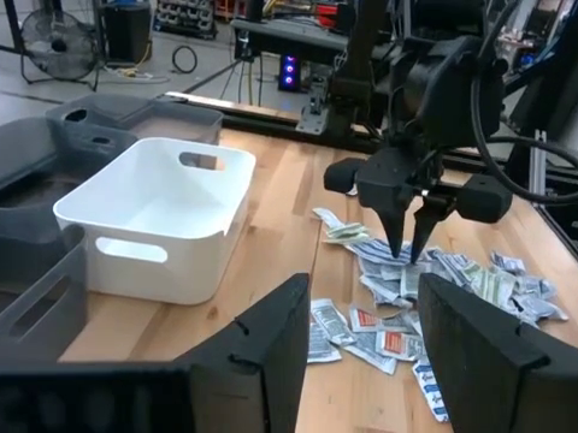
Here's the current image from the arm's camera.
Determine whether the surface at (187, 309) is positioned farther from the camera than the surface at (245, 168).
No
depth from camera for the surface at (81, 152)
Roughly 0.499 m
whats closer to the camera the surface at (501, 64) or the surface at (160, 339)
The surface at (501, 64)
Camera distance of the surface at (140, 77)?
Roughly 3.053 m
How far is the surface at (206, 324) from me, looking through this camera?
Roughly 0.318 m
Calculate the distance from the surface at (81, 152) to the surface at (501, 64).
Roughly 0.467 m
Estimate the real-world distance between the surface at (187, 309) and the surface at (160, 339).
Roughly 0.034 m
